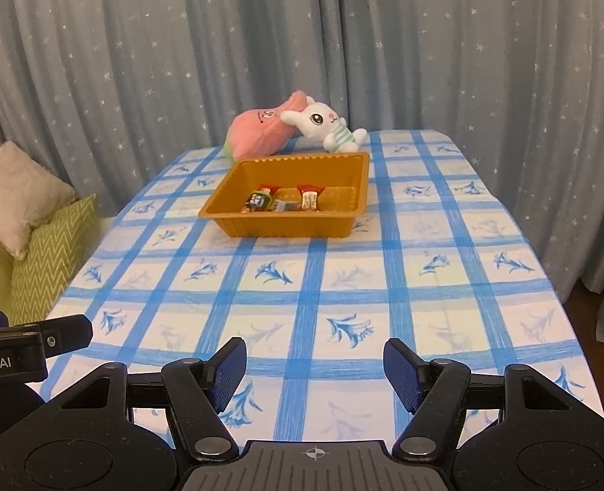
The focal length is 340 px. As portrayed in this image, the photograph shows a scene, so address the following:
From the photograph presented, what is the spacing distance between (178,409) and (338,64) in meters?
1.00

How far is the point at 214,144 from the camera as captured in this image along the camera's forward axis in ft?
3.59

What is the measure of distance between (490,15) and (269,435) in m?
1.10

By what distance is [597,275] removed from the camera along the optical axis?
45.59 inches

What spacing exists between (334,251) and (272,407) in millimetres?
272

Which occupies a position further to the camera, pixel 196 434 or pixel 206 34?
pixel 206 34

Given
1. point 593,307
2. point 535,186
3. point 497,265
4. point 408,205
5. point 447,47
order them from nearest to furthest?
point 497,265 < point 408,205 < point 447,47 < point 535,186 < point 593,307

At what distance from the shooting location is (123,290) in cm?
53.0

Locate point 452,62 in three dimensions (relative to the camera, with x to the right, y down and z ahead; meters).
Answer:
(0.438, -0.550, 0.866)

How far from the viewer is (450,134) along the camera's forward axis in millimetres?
1000

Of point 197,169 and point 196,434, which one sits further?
point 197,169

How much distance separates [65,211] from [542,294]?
4.646 ft

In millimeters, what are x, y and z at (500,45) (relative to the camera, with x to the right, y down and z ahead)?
(563, -589, 770)

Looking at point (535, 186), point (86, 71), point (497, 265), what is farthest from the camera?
point (535, 186)

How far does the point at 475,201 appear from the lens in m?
0.60

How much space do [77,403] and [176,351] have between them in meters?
0.38

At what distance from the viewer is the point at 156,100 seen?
1020 mm

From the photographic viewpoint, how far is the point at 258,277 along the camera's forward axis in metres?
0.51

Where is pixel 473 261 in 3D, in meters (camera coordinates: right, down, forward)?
(0.251, 0.022, 0.471)

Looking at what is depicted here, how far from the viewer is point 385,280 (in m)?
0.47

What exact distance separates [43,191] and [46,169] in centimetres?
18.5

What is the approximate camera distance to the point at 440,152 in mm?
795

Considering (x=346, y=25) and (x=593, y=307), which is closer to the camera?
(x=346, y=25)
